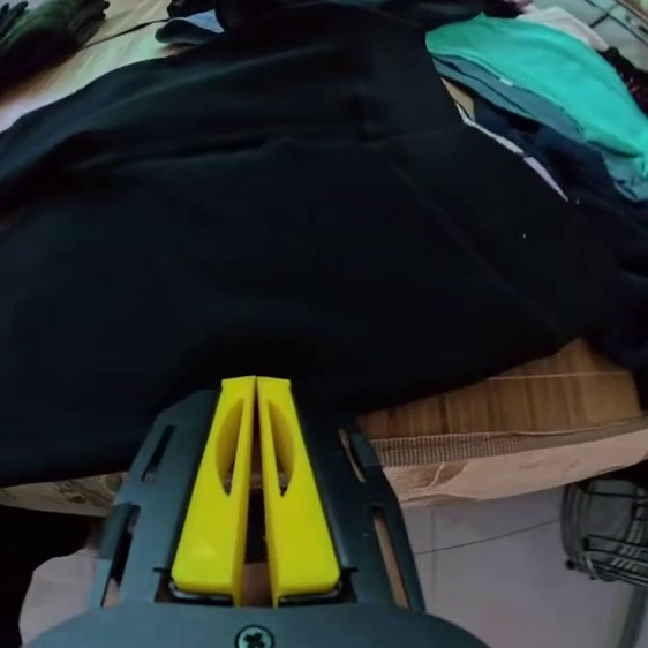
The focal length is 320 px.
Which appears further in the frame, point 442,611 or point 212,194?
point 442,611

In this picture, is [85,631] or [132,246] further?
[132,246]

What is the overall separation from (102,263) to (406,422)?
0.763 ft

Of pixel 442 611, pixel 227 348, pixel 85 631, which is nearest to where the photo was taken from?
pixel 85 631

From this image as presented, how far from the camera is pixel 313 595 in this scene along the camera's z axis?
49 mm

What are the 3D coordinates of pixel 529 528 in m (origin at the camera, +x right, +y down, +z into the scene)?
(0.616, 0.521, 0.695)

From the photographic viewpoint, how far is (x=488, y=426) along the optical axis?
0.611 feet

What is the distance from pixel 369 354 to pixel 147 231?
17.6 centimetres

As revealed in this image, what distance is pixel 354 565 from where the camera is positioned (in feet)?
0.178

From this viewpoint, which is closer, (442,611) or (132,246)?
(132,246)

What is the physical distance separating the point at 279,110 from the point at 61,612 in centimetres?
128.4

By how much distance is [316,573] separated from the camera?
5.2cm

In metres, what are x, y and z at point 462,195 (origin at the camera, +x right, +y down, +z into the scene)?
(0.108, -0.101, 0.235)

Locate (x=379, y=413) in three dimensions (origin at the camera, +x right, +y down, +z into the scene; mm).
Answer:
(34, 51, 185)

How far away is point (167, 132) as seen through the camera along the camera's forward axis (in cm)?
24.6

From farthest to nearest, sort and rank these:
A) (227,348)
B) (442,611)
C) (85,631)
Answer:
(442,611) > (227,348) > (85,631)

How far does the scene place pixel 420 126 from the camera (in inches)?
10.91

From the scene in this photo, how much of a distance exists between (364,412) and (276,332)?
0.067 meters

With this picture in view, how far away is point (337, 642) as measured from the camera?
3.5cm

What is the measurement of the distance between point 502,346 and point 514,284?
1.88 inches

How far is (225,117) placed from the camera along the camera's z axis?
26.1 cm

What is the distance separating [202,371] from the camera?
17.0 centimetres

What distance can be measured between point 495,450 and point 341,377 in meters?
0.112
